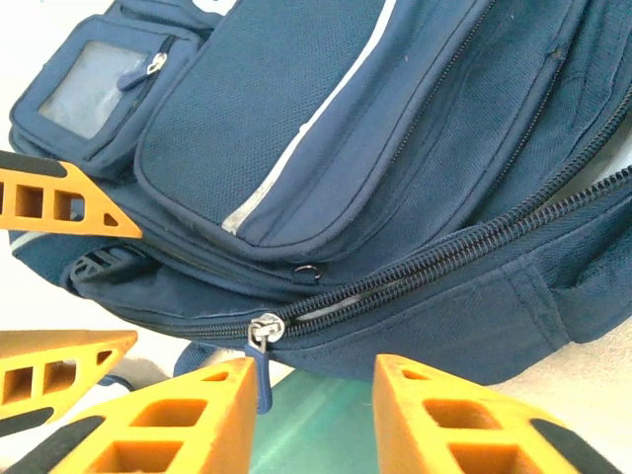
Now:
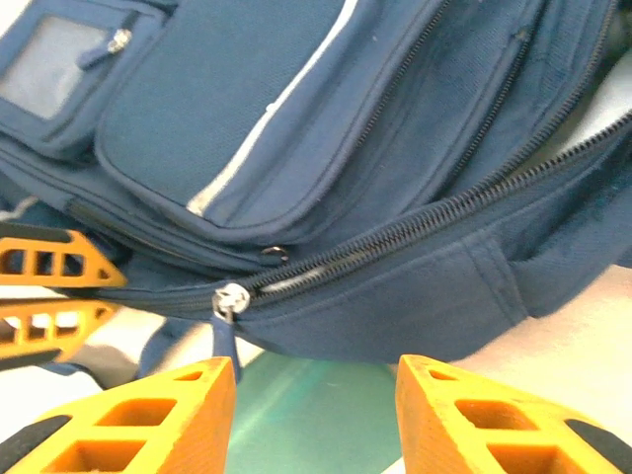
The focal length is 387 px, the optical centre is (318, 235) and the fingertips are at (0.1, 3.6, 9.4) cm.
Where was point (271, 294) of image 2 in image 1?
[307, 324]
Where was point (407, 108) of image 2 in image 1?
[440, 126]
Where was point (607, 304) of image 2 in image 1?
out of view
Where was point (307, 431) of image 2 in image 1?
[341, 450]
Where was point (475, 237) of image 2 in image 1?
[515, 264]
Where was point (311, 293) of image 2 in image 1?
[348, 322]
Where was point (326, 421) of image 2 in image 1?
[358, 440]
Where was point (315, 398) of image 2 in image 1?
[350, 417]
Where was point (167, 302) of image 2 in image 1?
[201, 329]
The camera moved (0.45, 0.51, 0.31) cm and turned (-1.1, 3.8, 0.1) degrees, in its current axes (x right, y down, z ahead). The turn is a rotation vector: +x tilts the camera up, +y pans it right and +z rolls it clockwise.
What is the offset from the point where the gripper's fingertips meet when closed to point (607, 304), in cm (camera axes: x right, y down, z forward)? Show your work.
Same point in image 1: out of view, so can't triangulate
Estimated depth ≈ 16.2 cm
Right of the camera ≈ 12.3 cm
Down from the camera ≈ 2.9 cm
From the fingertips = (right, down, depth) - fingertips = (12.3, 2.9, 16.2) - (0.1, 3.6, 9.4) = (12.2, -0.7, 6.8) cm
Between the fingers? no
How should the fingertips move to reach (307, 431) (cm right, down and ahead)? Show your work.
Same point in image 1: (341, 450)
Lens distortion: small
Corrected for the turn = (341, 450) rotated by (1.1, -3.8, -0.1) degrees = (316, 440)
Disparity in x = 316 - 307 = 9 px, too small to triangulate
Estimated depth ≈ 16.9 cm
Right of the camera = (x - centre x) × depth / focal length = (307 - 318) × 16.9 / 387 = -0.5 cm
Down from the camera = (y - centre y) × depth / focal length = (431 - 235) × 16.9 / 387 = 8.6 cm
From the fingertips = (right, down, depth) - fingertips = (-0.5, 8.6, 16.9) - (0.1, 3.6, 9.4) = (-0.6, 5.0, 7.5) cm
Between the fingers? no
